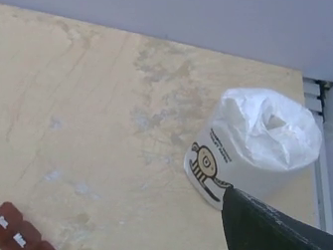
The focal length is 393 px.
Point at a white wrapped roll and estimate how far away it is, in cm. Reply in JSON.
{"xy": [257, 143], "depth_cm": 36.2}
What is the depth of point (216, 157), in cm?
41.3
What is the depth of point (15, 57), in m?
0.529
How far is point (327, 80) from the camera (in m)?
0.597
